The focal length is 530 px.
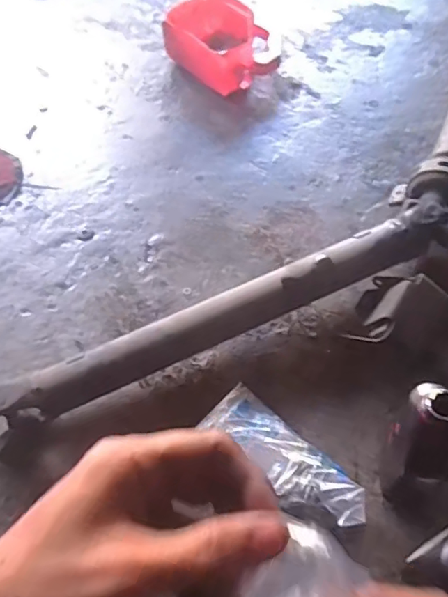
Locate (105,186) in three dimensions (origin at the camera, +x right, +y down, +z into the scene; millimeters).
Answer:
(-245, -231, 1119)

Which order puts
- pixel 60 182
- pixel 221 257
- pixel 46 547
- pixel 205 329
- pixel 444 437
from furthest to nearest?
pixel 60 182, pixel 221 257, pixel 205 329, pixel 444 437, pixel 46 547

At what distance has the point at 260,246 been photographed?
3.326 ft

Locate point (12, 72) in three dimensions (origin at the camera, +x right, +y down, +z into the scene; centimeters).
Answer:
(-51.9, -55.3, 134.6)

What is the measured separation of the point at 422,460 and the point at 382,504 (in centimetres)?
15.8

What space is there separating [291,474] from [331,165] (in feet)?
2.205

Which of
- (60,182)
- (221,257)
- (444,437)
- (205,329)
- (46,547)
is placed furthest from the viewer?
(60,182)

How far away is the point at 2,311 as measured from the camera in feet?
3.128

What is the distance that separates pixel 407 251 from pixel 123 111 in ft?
2.432

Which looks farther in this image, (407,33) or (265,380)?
(407,33)

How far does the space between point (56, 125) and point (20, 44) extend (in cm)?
35.6

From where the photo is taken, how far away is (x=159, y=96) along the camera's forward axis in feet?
4.254

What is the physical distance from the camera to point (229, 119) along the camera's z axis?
1.235 meters

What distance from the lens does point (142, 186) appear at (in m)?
1.126

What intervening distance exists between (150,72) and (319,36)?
440 millimetres

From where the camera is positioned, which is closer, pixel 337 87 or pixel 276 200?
pixel 276 200

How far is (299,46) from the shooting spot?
4.473 ft

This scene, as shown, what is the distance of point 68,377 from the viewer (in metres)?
0.794

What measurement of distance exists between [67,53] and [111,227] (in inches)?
23.91

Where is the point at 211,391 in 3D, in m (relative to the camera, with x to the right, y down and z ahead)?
(-0.020, 0.151, 0.848)

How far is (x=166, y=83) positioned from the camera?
1.322 m

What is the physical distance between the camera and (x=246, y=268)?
0.993 meters

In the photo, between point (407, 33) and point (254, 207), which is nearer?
point (254, 207)
